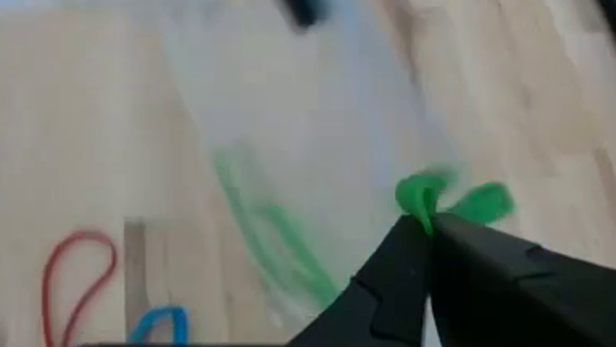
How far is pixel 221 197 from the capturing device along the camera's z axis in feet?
0.922

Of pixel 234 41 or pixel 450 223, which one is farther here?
pixel 234 41

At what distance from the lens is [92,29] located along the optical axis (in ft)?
1.007

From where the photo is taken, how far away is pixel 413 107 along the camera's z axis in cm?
32.6

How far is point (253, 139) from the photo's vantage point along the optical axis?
0.297 meters

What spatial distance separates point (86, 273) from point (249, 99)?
4.81 inches

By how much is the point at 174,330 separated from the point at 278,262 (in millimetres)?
57

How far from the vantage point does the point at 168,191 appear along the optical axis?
0.912 feet

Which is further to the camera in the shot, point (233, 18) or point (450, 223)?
point (233, 18)

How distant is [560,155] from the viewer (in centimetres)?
33.1

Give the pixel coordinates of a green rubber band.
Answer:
(484, 202)

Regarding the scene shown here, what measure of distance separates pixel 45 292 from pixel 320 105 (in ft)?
0.548

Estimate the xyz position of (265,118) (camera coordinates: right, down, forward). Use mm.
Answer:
(-23, -32, 304)

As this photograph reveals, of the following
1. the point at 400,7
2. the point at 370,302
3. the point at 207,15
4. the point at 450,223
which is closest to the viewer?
the point at 370,302

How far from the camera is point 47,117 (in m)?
0.283

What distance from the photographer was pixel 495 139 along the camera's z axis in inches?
12.85

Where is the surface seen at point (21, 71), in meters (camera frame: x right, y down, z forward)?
(-0.148, -0.054, 0.290)

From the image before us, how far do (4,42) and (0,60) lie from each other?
1.1 cm
